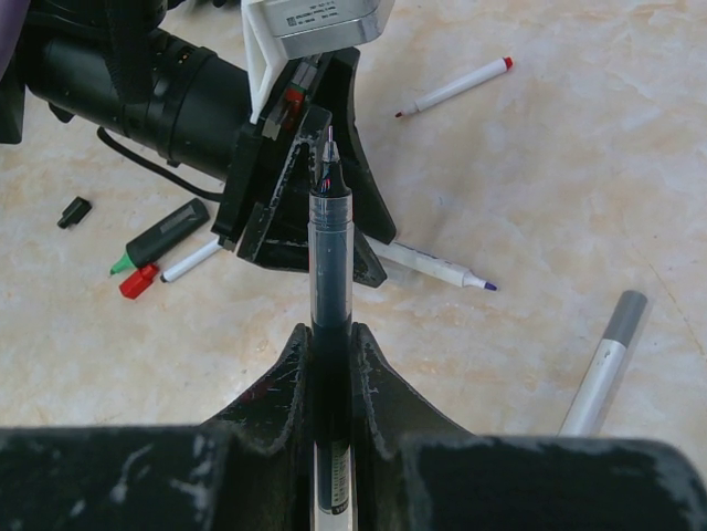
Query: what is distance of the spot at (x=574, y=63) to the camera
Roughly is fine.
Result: It's about 32 centimetres away.
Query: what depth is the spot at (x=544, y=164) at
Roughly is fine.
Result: Its depth is about 31 centimetres.
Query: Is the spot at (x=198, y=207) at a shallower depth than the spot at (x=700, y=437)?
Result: no
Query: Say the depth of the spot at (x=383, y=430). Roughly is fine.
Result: About 7 centimetres.
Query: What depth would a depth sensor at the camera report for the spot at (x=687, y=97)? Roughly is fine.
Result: The depth is 29 centimetres.
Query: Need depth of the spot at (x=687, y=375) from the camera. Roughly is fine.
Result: 25 centimetres.
